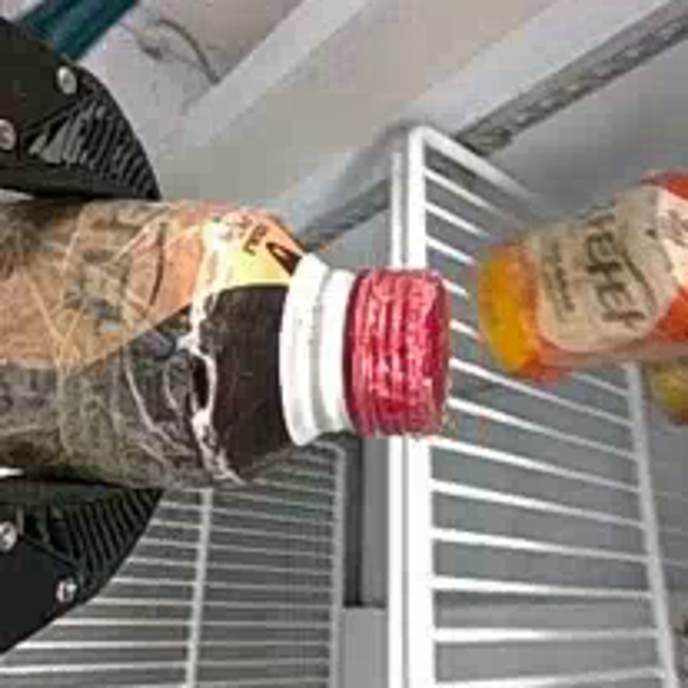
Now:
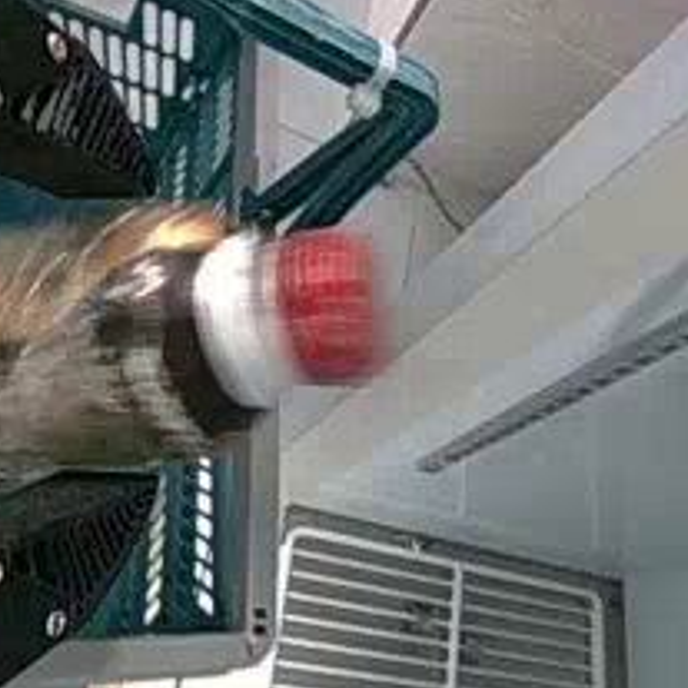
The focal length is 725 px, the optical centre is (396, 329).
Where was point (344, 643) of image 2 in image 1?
hidden
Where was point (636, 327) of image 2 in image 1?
[352, 186]
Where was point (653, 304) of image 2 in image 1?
[363, 166]
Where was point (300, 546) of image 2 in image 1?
hidden
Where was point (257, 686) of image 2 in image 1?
hidden
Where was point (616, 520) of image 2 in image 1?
hidden
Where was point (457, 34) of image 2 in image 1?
out of view
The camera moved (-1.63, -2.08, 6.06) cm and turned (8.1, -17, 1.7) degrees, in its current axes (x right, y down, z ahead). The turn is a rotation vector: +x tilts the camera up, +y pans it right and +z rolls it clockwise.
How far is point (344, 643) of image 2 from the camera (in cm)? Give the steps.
Match in image 1: hidden, so can't triangulate
Depth ≈ 58.6 cm
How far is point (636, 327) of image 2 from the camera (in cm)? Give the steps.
Match in image 1: (352, 186)
Lens distortion: small
Without the rotation = (352, 186) rotated by (-8.1, 17, -1.7) degrees = (567, 287)
Disparity in x = 567 − 636 = -69 px
Pixels from centre = 567 − 396 = 171 px
Depth = (focal length × move right − pixels from centre × move ahead) ÷ disparity = (725 × (-1.63) − 171 × 6.06) ÷ (-69) = (-1181.75 − 1036.26) ÷ (-69) = -2218.01 ÷ (-69) = 32.1 cm
